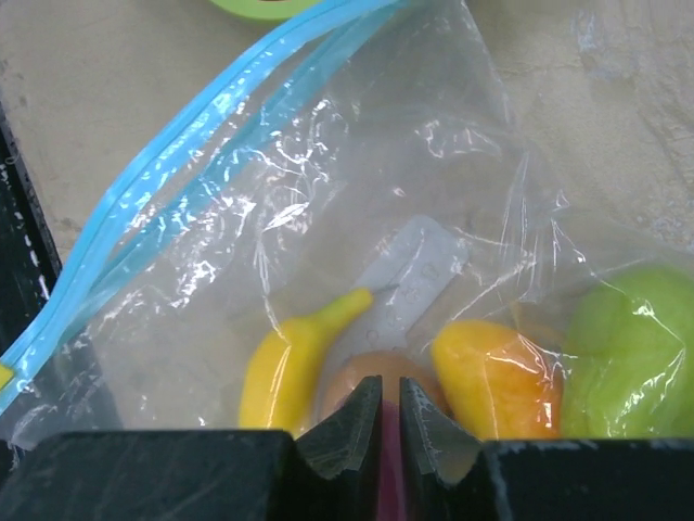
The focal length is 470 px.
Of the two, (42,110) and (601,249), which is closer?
(601,249)

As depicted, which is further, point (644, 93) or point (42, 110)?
point (42, 110)

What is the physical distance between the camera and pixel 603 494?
2.9 cm

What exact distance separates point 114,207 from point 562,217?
202 mm

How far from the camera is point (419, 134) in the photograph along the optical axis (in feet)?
0.854

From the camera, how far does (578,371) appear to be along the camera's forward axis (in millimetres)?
162

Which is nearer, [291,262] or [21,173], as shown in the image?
[291,262]

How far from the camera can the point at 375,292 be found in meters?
0.258

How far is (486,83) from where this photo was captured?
253 mm

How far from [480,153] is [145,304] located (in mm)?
230

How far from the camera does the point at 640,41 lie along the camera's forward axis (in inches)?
8.96

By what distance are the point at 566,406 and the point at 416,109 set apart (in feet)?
0.573

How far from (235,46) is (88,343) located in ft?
0.717

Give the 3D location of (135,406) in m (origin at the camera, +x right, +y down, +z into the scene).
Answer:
(-0.135, 0.094, 0.315)

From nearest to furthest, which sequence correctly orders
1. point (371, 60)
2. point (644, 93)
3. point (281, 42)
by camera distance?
point (281, 42) → point (644, 93) → point (371, 60)

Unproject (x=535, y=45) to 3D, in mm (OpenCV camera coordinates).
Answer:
(102, -117, 246)

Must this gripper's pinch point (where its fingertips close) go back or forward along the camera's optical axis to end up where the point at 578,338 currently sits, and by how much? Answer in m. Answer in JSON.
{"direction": "forward", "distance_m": 0.024}

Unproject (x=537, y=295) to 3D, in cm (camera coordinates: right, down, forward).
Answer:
(9.8, 1.8, 23.4)

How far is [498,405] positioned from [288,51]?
0.153 metres

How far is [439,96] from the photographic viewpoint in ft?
0.851

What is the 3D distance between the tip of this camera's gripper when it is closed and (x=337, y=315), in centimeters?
10.1

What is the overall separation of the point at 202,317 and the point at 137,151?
12.2 cm

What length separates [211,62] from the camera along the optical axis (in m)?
0.315

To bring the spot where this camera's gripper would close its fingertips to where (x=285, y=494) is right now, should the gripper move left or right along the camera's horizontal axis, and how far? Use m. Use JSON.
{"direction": "left", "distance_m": 0.018}

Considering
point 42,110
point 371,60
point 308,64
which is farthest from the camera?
point 42,110

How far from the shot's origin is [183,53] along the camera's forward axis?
323mm

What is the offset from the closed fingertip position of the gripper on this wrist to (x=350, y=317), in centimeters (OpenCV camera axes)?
(-1.0, -0.8, 10.2)
